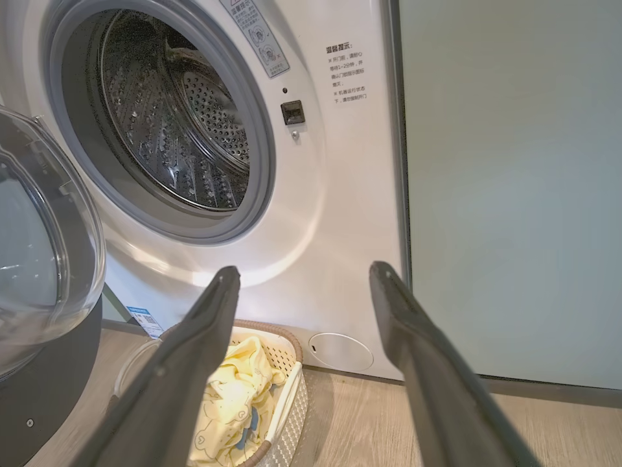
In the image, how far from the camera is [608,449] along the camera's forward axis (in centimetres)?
41.1

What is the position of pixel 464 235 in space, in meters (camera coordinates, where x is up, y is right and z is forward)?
(-0.002, 0.154, 0.317)

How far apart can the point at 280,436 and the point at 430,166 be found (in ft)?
1.217

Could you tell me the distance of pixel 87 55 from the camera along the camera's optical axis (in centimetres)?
36.9

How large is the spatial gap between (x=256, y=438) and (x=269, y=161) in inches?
15.92

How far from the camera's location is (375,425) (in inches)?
19.49

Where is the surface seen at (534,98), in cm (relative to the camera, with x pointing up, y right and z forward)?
(10.1, 16.6, 23.1)

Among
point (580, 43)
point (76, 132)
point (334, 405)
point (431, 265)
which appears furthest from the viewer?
point (334, 405)

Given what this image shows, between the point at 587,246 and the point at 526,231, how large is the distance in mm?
55

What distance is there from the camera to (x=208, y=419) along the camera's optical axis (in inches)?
16.71

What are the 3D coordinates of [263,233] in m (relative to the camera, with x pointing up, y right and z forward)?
(-0.001, -0.065, 0.423)

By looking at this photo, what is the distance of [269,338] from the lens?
52.3 centimetres

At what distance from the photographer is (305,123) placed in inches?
12.21

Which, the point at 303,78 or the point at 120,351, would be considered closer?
the point at 303,78

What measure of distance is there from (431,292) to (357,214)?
13.6cm

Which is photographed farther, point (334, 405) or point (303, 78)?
point (334, 405)

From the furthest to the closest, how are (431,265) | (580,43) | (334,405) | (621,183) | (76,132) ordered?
1. (334,405)
2. (76,132)
3. (431,265)
4. (621,183)
5. (580,43)

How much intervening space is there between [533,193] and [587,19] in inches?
5.18

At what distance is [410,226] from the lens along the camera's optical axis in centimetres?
33.2

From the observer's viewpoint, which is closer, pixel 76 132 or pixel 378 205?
pixel 378 205

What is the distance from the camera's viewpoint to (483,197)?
28.8 centimetres

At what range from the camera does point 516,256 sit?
315mm

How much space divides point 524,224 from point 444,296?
12.4cm
